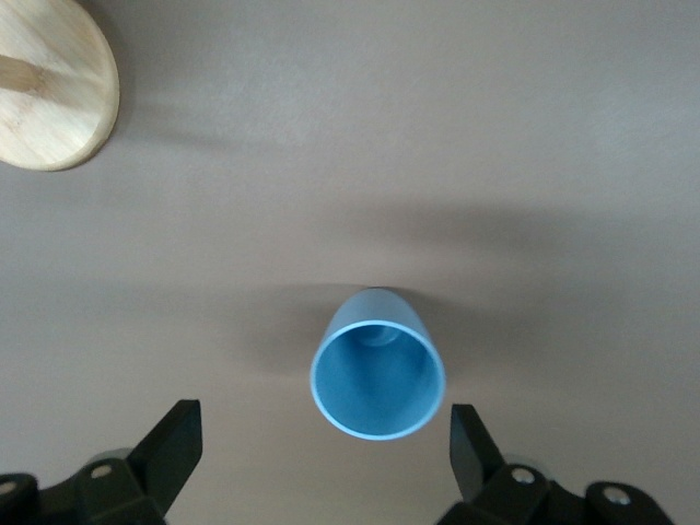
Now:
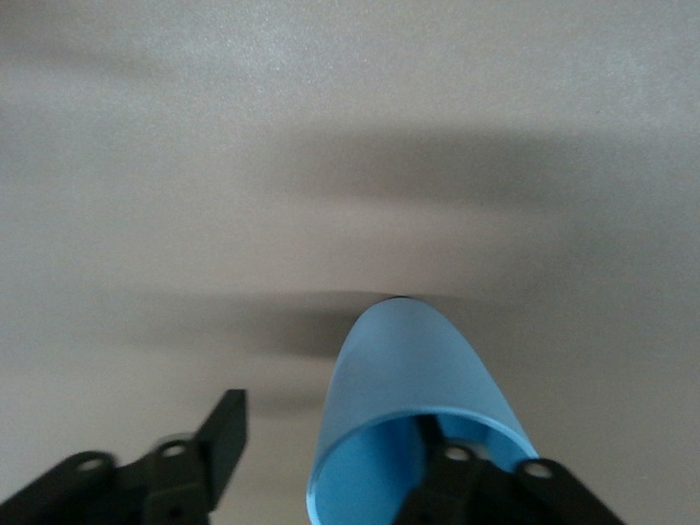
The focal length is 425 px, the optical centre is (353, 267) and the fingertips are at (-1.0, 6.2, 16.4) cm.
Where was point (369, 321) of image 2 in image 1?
[354, 299]
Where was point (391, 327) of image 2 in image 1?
[366, 299]
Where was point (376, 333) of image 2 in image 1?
[357, 302]
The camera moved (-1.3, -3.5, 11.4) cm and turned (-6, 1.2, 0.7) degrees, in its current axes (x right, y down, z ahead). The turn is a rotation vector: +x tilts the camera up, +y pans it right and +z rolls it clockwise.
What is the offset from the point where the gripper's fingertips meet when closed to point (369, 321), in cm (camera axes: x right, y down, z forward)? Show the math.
In image 1: (354, 299)
Lens distortion: small
Corrected for the turn = (354, 299) rotated by (6, -1.2, -0.7) degrees = (345, 254)
Parallax in y = 254 − 321 = -67 px
Pixels from centre = 254 − 267 = -13 px
Depth = (focal length × move down − pixels from centre × move ahead) ÷ parallax = (425 × (-3.5) − (-13) × 11.4) ÷ (-67) = (-1487.5 − (-148.2)) ÷ (-67) = -1339.3 ÷ (-67) = 20.0 cm
Right of the camera = (x − centre x) × depth ÷ focal length = (369 − 353) × 20.0 ÷ 425 = 0.8 cm
Down from the camera = (y − centre y) × depth ÷ focal length = (321 − 267) × 20.0 ÷ 425 = 2.5 cm
From the fingertips = (right, down, depth) − fingertips = (0.8, 2.5, 20.0) − (-1.0, 6.2, 16.4) = (1.8, -3.7, 3.6) cm
If I closed now, would that point be between the fingertips? no
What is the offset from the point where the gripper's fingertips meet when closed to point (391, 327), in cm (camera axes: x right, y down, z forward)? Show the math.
In image 1: (366, 299)
Lens distortion: small
Corrected for the turn = (366, 299) rotated by (6, -1.2, -0.7) degrees = (357, 254)
Parallax in y = 254 − 327 = -73 px
Pixels from centre = 254 − 267 = -13 px
Depth = (focal length × move down − pixels from centre × move ahead) ÷ parallax = (425 × (-3.5) − (-13) × 11.4) ÷ (-73) = (-1487.5 − (-148.2)) ÷ (-73) = -1339.3 ÷ (-73) = 18.3 cm
Right of the camera = (x − centre x) × depth ÷ focal length = (391 − 353) × 18.3 ÷ 425 = 1.6 cm
Down from the camera = (y − centre y) × depth ÷ focal length = (327 − 267) × 18.3 ÷ 425 = 2.6 cm
From the fingertips = (right, down, depth) − fingertips = (1.6, 2.6, 18.3) − (-1.0, 6.2, 16.4) = (2.6, -3.6, 1.9) cm
If I closed now, would that point be between the fingertips? no
